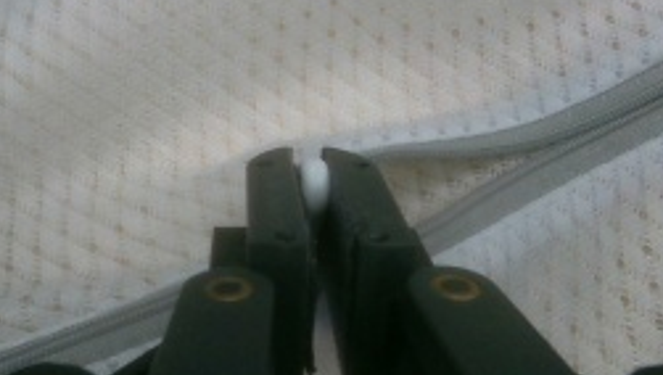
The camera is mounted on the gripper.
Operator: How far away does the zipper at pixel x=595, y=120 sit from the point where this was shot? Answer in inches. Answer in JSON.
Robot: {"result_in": 5.5}
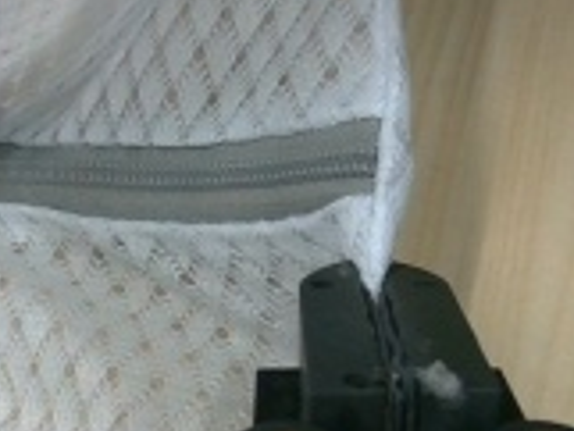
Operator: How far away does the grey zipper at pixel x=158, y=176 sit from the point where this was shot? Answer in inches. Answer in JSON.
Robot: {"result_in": 5.8}
